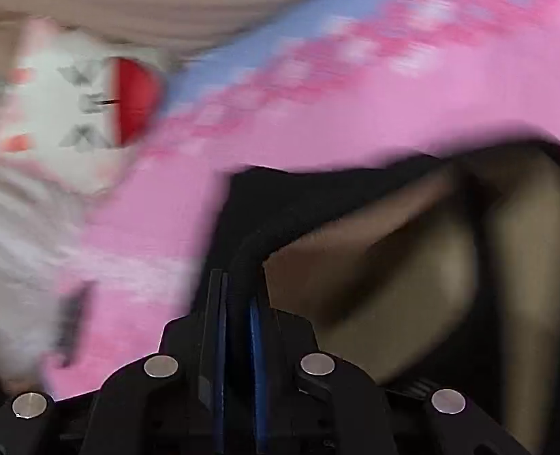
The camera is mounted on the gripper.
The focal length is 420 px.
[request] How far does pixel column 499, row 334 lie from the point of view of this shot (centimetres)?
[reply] 16.9cm or so.
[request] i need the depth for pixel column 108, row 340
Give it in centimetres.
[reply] Close to 53.7cm.
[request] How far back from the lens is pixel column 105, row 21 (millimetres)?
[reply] Pixel column 105, row 21 sits about 647mm away.
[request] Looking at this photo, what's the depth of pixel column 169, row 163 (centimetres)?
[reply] I'd say 67.0cm.
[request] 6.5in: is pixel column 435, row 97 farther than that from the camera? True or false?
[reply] true
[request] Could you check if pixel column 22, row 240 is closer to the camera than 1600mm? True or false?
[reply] true
